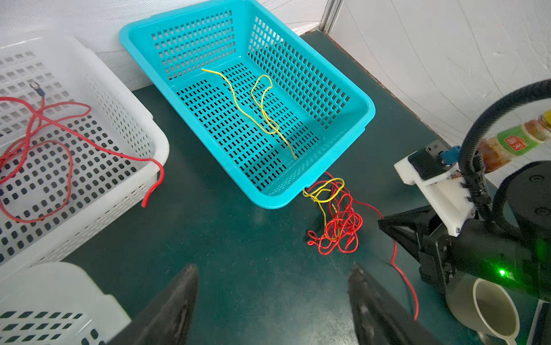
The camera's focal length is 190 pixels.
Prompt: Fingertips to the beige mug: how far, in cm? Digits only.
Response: 40.3

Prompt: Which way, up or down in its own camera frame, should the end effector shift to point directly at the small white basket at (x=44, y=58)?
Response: up

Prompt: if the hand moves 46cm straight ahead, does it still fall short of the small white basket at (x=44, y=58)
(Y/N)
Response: N

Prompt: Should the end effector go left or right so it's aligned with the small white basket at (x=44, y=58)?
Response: left

